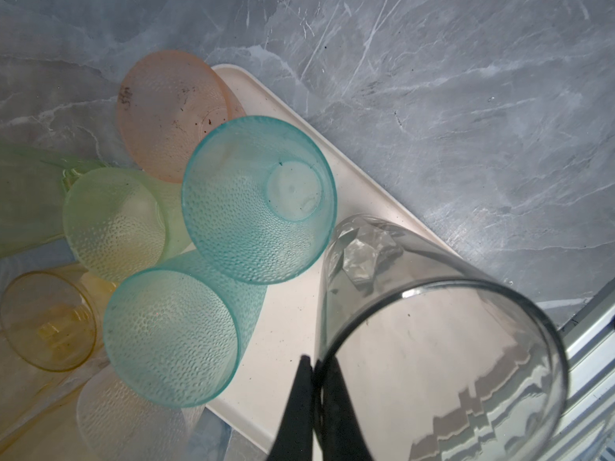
Query: Does pushing the gripper 0.05 meters ahead make its fingertips overshoot the frosted teal tumbler at 259,189? Return JSON.
Result: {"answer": false}
Query: Is the gripper situated to the left of the tall green tumbler at 10,180? Return JSON.
Result: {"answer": false}
Query: Is the distance from the gripper's pointing line to the frosted teal tumbler at 259,189 at most 0.021 meters? Return JSON.
Result: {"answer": false}
Query: Pretend the robot grabs the frosted teal tumbler at 259,189 and brings it to the short frosted green tumbler at 125,231. Does the gripper carry it left or right in the frame? Return JSON.
Result: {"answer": "left"}
Query: Moving the gripper 0.04 meters ahead, are its fingertips carried past the tall green tumbler at 10,180? Return JSON.
Result: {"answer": false}
